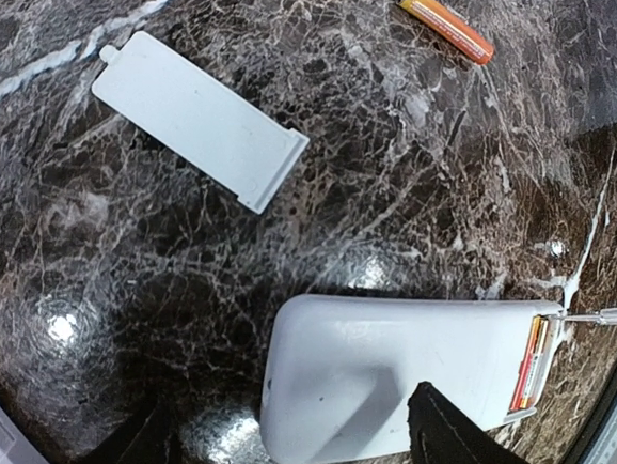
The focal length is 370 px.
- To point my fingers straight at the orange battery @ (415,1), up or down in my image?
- up
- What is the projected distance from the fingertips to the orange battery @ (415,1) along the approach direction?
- 2.8 inches
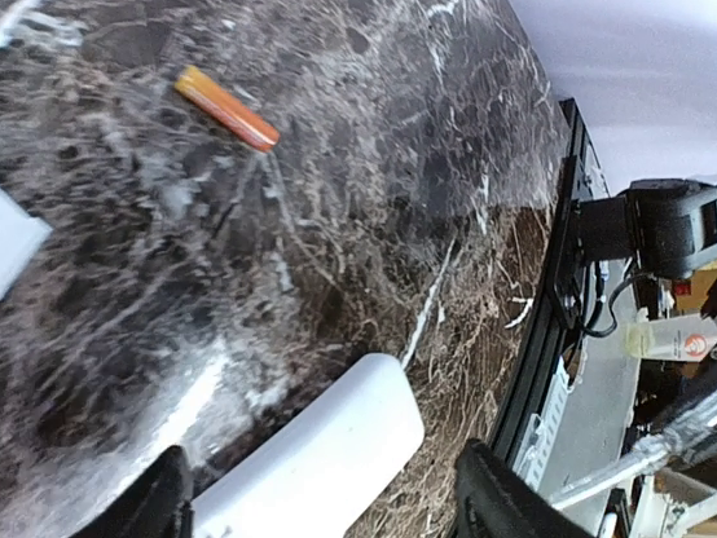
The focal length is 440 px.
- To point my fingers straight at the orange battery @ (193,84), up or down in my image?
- up
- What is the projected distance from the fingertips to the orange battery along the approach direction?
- 3.5 inches
